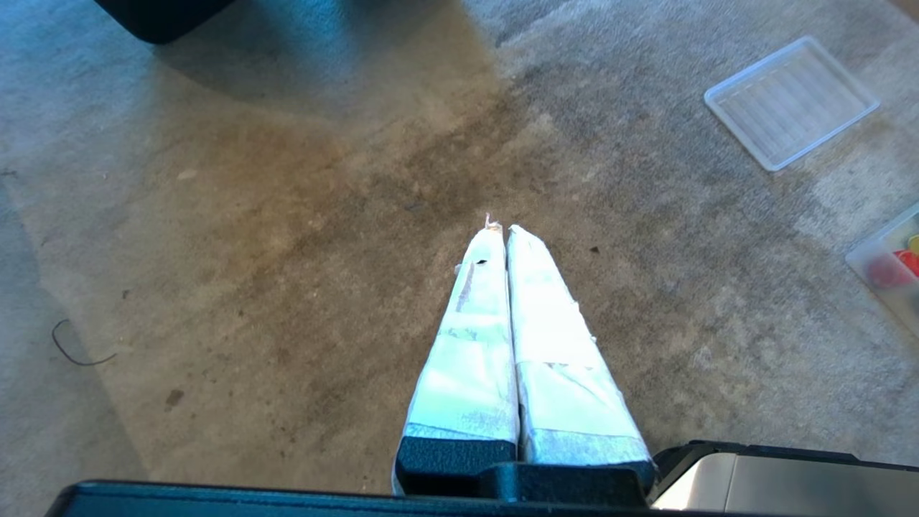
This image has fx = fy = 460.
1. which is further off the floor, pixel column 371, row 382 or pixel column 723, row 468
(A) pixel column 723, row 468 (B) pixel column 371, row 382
A
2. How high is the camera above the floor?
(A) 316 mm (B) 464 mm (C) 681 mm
C
